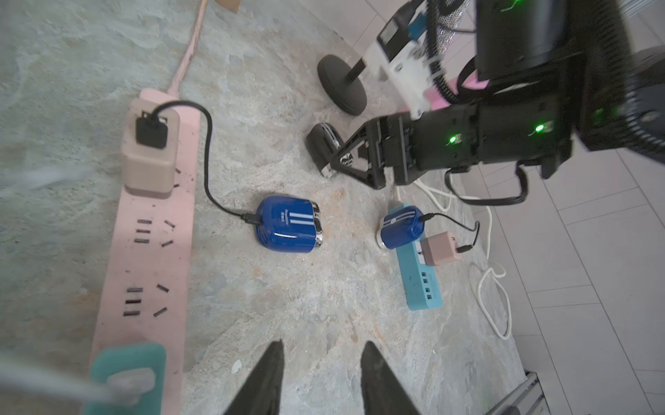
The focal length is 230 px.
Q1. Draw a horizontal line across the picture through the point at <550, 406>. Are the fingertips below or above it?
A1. The fingertips appear above the point at <550, 406> in the picture.

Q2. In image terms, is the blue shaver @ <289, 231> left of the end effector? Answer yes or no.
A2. Yes

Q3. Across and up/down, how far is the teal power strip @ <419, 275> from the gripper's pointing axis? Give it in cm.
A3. Shift 14.7 cm to the right and 14.6 cm down.

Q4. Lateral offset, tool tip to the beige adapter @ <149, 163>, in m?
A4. Roughly 0.099 m to the left.

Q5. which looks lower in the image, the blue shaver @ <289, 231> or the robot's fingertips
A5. In the image, the robot's fingertips appear lower than the blue shaver @ <289, 231>.

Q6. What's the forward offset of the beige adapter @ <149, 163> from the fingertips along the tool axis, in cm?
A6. Looks like 6.9 cm.

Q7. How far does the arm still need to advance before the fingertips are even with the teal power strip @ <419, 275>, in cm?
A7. Roughly 21.7 cm ahead of the tips.

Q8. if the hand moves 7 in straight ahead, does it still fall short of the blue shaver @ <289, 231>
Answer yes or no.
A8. No

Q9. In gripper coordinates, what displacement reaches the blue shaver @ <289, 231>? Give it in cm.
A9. Measured from the fingertips in the end effector's frame, the blue shaver @ <289, 231> lies 3.3 cm to the left, 2.6 cm down and 13.6 cm forward.

